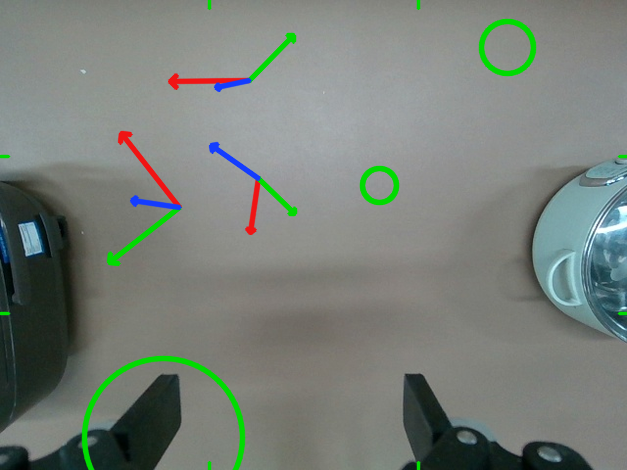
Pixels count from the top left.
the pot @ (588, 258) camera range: 47.0 centimeters
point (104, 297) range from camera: 61.8 centimeters
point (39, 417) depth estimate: 65.1 centimeters
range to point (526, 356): 62.3 centimeters
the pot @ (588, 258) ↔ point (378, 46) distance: 40.5 centimeters
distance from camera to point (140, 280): 61.3 centimeters
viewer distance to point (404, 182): 58.5 centimeters
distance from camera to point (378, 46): 55.6 centimeters
